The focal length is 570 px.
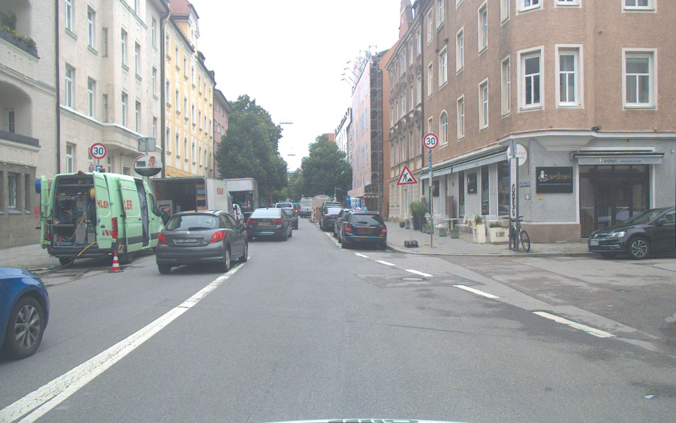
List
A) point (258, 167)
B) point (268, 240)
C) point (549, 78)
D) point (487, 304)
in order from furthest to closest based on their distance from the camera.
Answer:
point (258, 167)
point (268, 240)
point (549, 78)
point (487, 304)

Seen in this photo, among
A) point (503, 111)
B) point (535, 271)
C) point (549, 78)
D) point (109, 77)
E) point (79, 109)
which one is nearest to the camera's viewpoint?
point (535, 271)

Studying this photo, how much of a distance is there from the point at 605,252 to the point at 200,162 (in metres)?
51.9

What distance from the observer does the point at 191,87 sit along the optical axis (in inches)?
2261

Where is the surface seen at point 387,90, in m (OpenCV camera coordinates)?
(4.46, -11.32, 57.25)

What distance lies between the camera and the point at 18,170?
22087 millimetres

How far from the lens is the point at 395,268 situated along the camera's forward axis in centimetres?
1454

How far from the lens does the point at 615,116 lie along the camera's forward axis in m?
21.0

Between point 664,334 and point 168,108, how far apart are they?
4540 centimetres

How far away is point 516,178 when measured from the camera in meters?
18.8

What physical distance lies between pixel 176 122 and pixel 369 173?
19547mm

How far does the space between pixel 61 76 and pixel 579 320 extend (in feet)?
83.9

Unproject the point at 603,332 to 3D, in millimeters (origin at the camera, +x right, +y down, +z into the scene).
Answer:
(3318, 1508, 7243)

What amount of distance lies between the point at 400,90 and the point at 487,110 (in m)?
21.8

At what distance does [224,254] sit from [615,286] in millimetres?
8542

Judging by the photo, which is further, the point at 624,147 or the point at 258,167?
the point at 258,167

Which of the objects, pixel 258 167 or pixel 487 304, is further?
pixel 258 167

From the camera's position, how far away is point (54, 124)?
83.6 feet

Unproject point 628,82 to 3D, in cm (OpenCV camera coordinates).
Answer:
(1077, -452, 2151)

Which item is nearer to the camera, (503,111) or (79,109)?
(503,111)

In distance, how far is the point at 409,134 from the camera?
43.8 m

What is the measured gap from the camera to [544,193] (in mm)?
20797

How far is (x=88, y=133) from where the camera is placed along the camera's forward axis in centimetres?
2945
